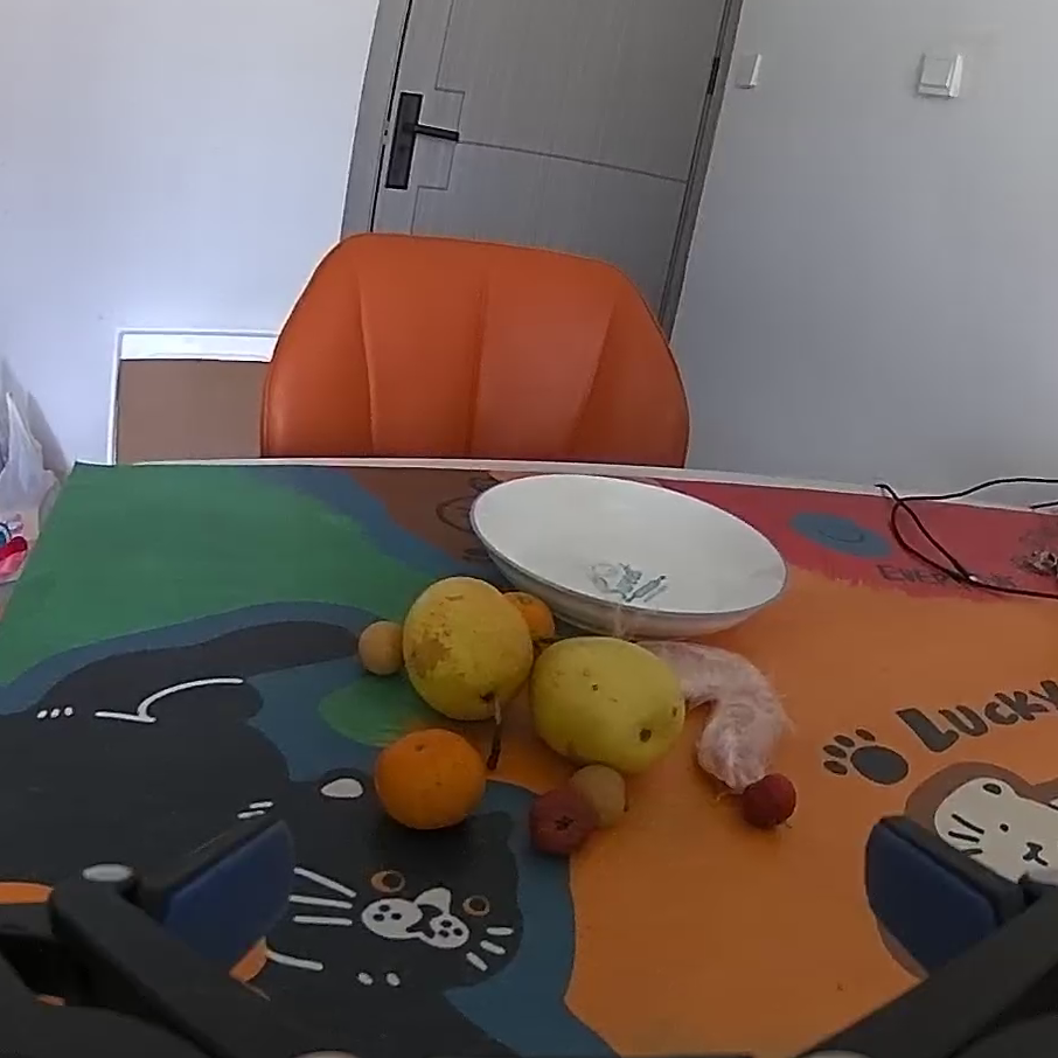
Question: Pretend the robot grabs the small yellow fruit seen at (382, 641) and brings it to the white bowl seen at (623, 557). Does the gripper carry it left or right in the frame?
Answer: right

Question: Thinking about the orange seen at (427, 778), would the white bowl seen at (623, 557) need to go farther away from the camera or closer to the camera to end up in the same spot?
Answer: closer

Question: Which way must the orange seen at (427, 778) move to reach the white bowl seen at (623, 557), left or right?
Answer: right

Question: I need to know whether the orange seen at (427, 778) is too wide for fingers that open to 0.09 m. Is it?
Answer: nope

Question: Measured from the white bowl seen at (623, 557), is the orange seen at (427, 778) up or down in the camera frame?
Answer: down

